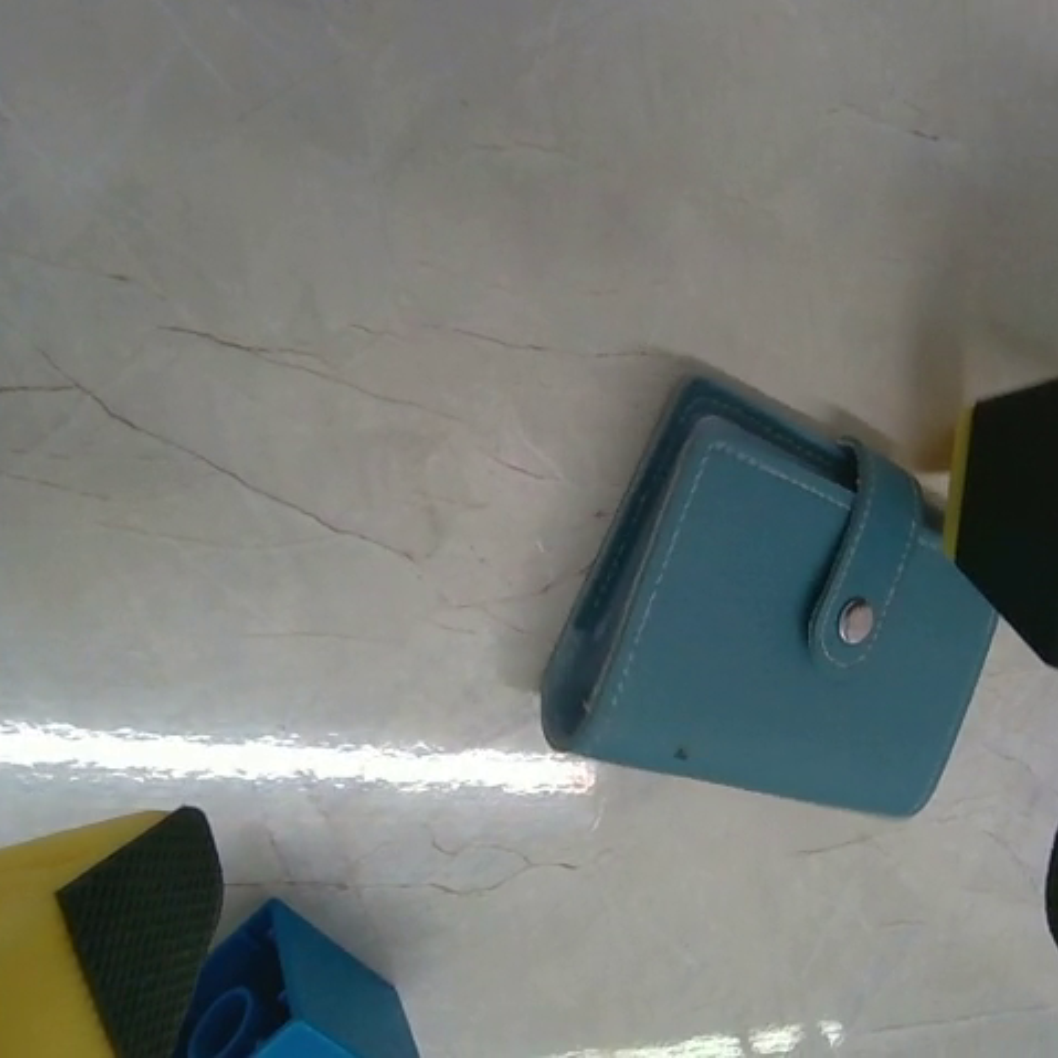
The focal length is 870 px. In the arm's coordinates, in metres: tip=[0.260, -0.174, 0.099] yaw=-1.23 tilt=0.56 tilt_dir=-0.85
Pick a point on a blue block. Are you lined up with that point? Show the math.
Blue block: pixel (281, 992)
Going straight down, the gripper lands at: (407, 624)
Error right in the image ≈ -0.032 m
Error up in the image ≈ -0.052 m
Image right, in the arm's axes = (cos(yaw), sin(yaw)) = (cos(-1.23), sin(-1.23)) = (0.334, -0.942)
Image up, in the arm's axes = (-sin(yaw), cos(yaw)) = (0.942, 0.334)
Move = error right × image right + error up × image up = -0.032 × (0.334, -0.942) + (-0.052) × (0.942, 0.334) = (-0.060, 0.013) m
Target = tip + move = (0.260, -0.174) + (-0.060, 0.013) = (0.200, -0.161) m
Distance to move = √((-0.060)² + 0.013²) = 0.061 m
Lined up (within 0.02 m)? 0.061 ≥ 0.02, so no
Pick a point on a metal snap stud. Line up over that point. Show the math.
Metal snap stud: pixel (855, 617)
Going straight down, the gripper lands at: (407, 624)
Error right in the image ≈ 0.088 m
Error up in the image ≈ -0.007 m
Image right, in the arm's axes = (cos(yaw), sin(yaw)) = (cos(-1.23), sin(-1.23)) = (0.334, -0.942)
Image up, in the arm's axes = (-sin(yaw), cos(yaw)) = (0.942, 0.334)
Move = error right × image right + error up × image up = 0.088 × (0.334, -0.942) + (-0.007) × (0.942, 0.334) = (0.023, -0.085) m
Target = tip + move = (0.260, -0.174) + (0.023, -0.085) = (0.283, -0.259) m
Distance to move = √(0.023² + (-0.085)²) = 0.088 m
Already lined up (within 0.02 m)? 0.088 ≥ 0.02, so no
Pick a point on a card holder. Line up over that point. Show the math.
Card holder: pixel (778, 637)
Going straight down, the gripper lands at: (407, 624)
Error right in the image ≈ 0.069 m
Error up in the image ≈ -0.009 m
Image right, in the arm's axes = (cos(yaw), sin(yaw)) = (cos(-1.23), sin(-1.23)) = (0.334, -0.942)
Image up, in the arm's axes = (-sin(yaw), cos(yaw)) = (0.942, 0.334)
Move = error right × image right + error up × image up = 0.069 × (0.334, -0.942) + (-0.009) × (0.942, 0.334) = (0.015, -0.068) m
Target = tip + move = (0.260, -0.174) + (0.015, -0.068) = (0.275, -0.242) m
Distance to move = √(0.015² + (-0.068)²) = 0.070 m
Already lined up (within 0.02 m)? 0.070 ≥ 0.02, so no
